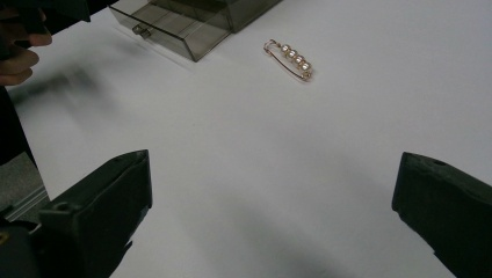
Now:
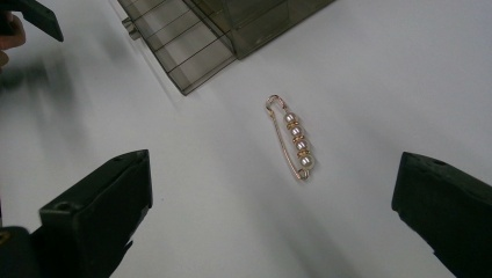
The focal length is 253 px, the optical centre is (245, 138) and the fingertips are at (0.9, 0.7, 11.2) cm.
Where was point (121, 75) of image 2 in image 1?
[137, 64]
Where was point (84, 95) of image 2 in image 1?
[106, 83]
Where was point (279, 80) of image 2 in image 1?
[270, 35]
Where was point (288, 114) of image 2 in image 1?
[283, 46]
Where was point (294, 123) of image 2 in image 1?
[290, 49]
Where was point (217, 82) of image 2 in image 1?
[220, 49]
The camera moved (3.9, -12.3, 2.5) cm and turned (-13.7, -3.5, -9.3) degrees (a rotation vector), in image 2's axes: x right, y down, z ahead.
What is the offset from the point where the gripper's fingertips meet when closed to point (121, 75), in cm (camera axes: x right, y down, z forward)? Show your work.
Same point in image 1: (137, 64)
Lens distortion: small
Without the rotation = (137, 64) rotated by (13.7, 3.5, 9.3) degrees = (163, -23)
Parallax in y = -23 − 75 = -98 px
Pixels from centre = -23 − 138 = -161 px
Depth = (focal length × move down − pixels from centre × move ahead) ÷ parallax = (253 × (-12.3) − (-161) × 2.5) ÷ (-98) = (-3111.9 − (-402.5)) ÷ (-98) = -2709.4 ÷ (-98) = 27.6 cm
Right of the camera ≈ -13.7 cm
Down from the camera ≈ -7.0 cm
From the fingertips = (right, down, depth) − fingertips = (-13.7, -7.0, 27.6) − (0.9, 0.7, 11.2) = (-14.6, -7.7, 16.4) cm
Between the fingers? no
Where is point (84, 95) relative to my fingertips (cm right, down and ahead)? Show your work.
Same point in image 1: (106, 83)
Lens distortion: small
Without the rotation = (106, 83) rotated by (13.7, 3.5, 9.3) degrees = (130, -5)
Parallax in y = -5 − 95 = -100 px
Pixels from centre = -5 − 138 = -143 px
Depth = (focal length × move down − pixels from centre × move ahead) ÷ parallax = (253 × (-12.3) − (-143) × 2.5) ÷ (-100) = (-3111.9 − (-357.5)) ÷ (-100) = -2754.4 ÷ (-100) = 27.5 cm
Right of the camera ≈ -17.7 cm
Down from the camera ≈ -4.8 cm
From the fingertips = (right, down, depth) − fingertips = (-17.7, -4.8, 27.5) − (0.9, 0.7, 11.2) = (-18.6, -5.5, 16.3) cm
Between the fingers? no
